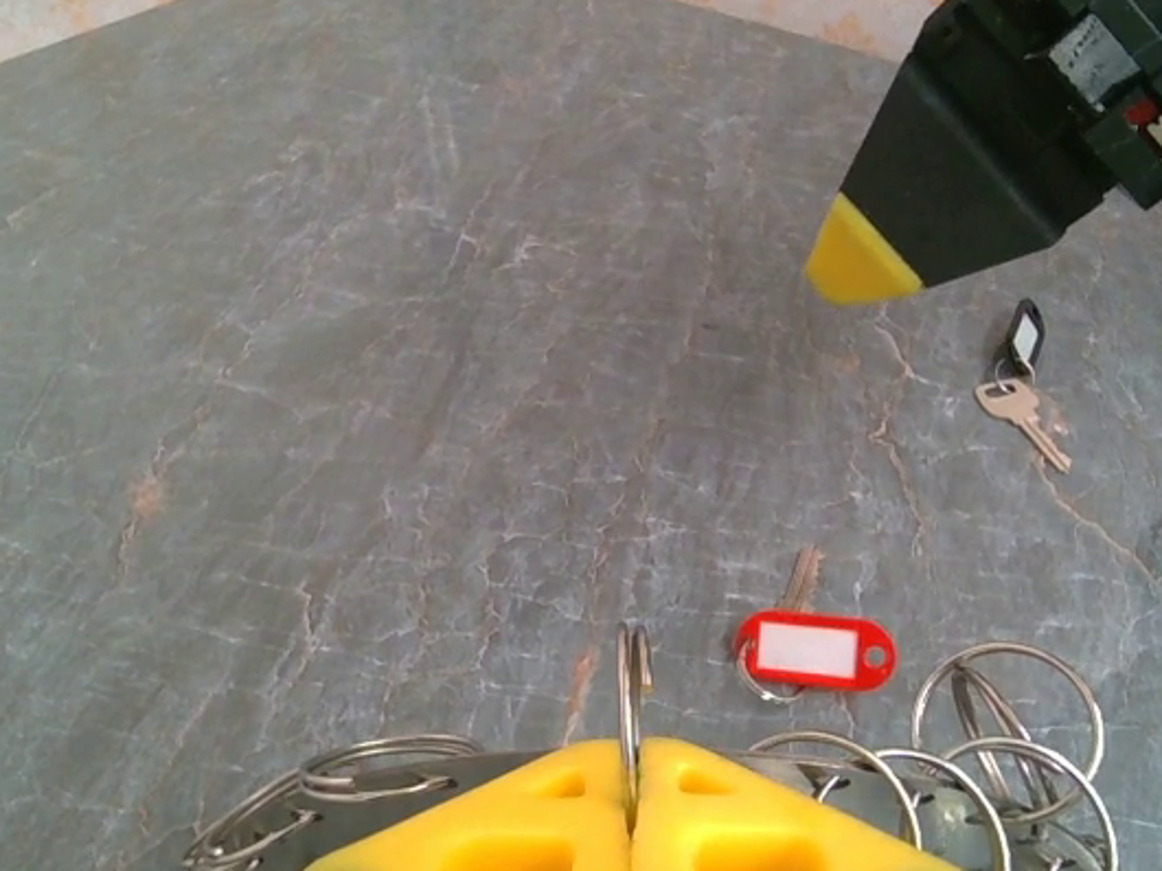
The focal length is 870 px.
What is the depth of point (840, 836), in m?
0.07
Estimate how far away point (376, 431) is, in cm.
33.5
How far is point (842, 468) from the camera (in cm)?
33.9
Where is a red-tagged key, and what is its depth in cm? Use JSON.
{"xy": [810, 650], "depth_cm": 26.7}
